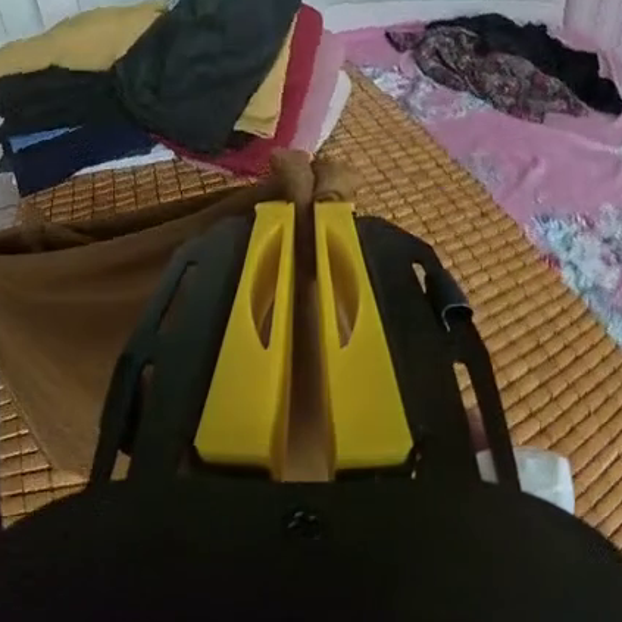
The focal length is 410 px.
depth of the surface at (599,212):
620mm
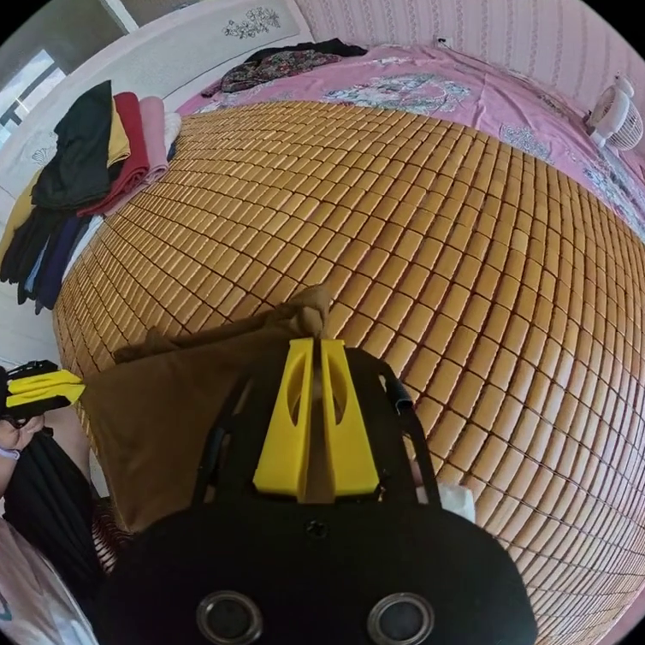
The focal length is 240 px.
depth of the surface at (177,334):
243mm
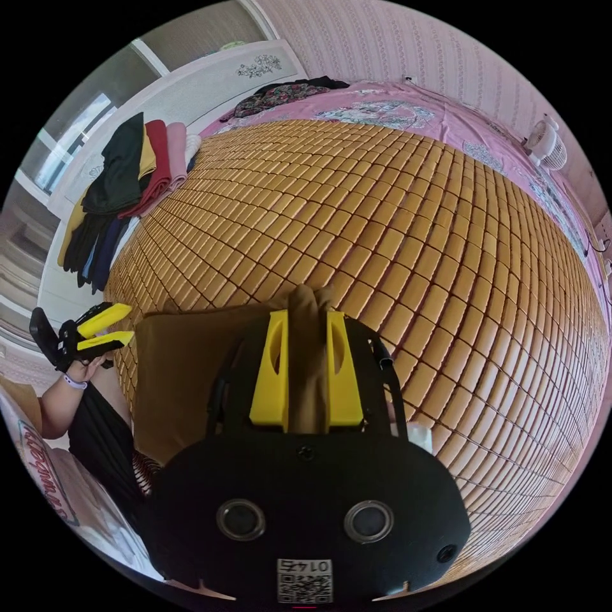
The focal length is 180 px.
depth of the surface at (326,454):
43mm
